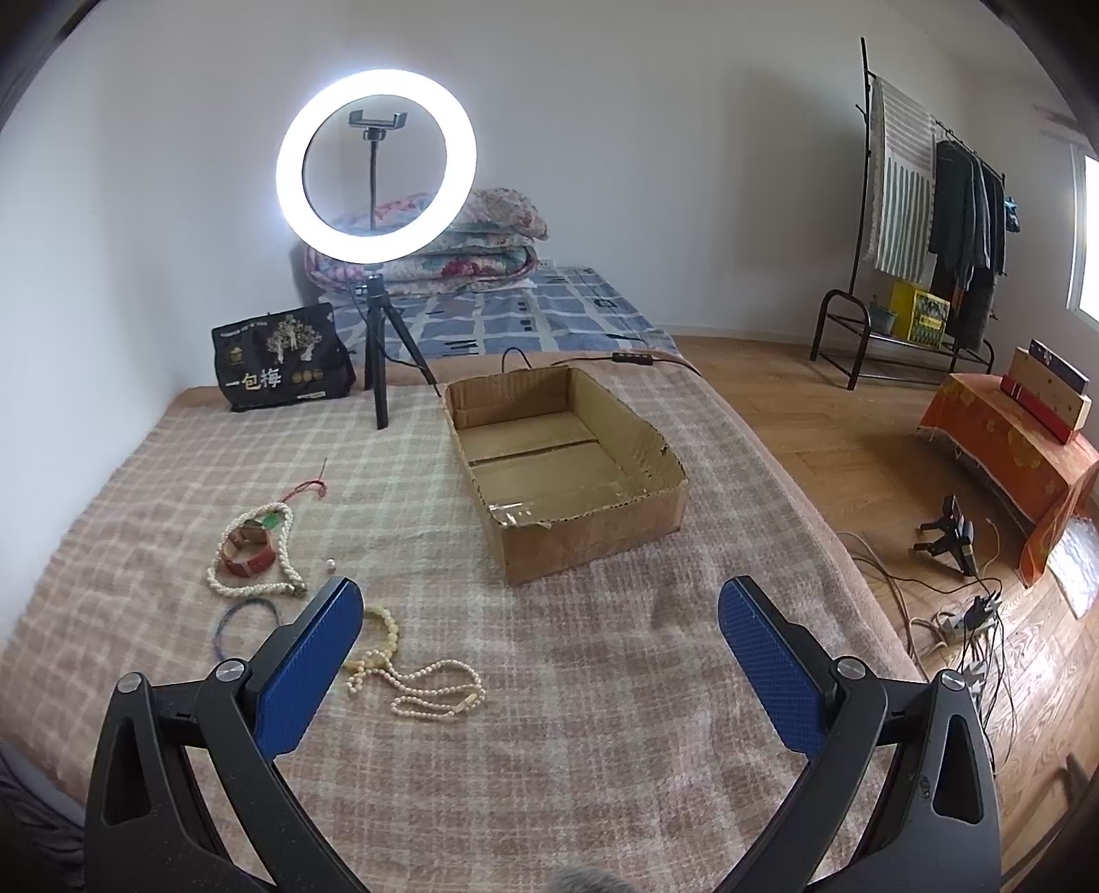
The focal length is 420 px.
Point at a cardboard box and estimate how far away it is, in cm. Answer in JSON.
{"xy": [574, 479], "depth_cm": 42.7}
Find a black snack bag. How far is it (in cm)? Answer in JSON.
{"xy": [288, 358], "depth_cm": 55.6}
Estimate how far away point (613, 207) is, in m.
1.511
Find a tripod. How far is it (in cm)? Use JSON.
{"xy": [379, 308], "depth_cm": 51.4}
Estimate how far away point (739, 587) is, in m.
0.096
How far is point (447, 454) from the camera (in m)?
0.472
